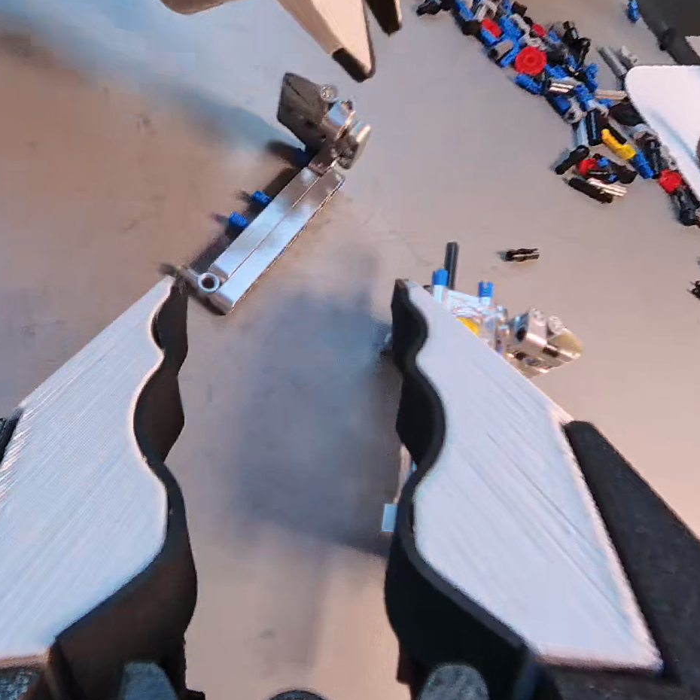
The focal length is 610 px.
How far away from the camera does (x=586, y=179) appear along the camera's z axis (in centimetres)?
32.9

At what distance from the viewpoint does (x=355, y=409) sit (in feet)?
0.717

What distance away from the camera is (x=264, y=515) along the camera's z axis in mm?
189

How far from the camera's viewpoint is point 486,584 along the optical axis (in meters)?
0.071

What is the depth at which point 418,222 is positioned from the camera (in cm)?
27.1

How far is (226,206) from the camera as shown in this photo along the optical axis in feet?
0.769

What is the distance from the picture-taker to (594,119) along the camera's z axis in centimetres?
34.4

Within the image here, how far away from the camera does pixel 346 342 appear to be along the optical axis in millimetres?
229

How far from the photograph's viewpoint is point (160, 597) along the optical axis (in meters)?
0.068
